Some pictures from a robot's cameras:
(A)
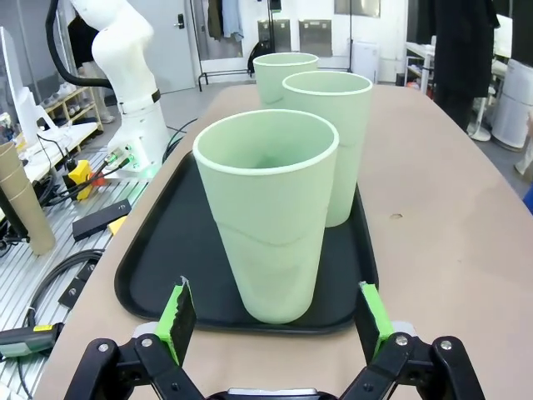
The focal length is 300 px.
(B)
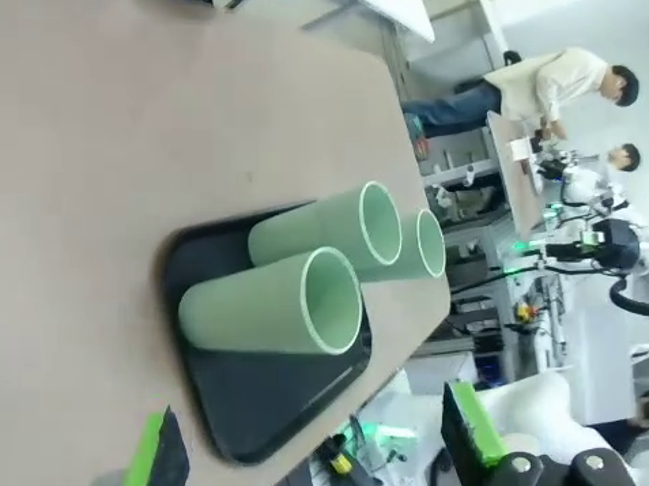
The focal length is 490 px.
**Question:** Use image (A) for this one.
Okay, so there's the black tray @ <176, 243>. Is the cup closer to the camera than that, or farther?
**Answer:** closer

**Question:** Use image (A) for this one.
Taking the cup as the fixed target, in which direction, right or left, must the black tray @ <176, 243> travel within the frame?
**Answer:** right

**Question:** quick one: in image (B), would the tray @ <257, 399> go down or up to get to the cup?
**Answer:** up

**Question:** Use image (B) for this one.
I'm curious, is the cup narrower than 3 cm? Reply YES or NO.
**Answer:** NO

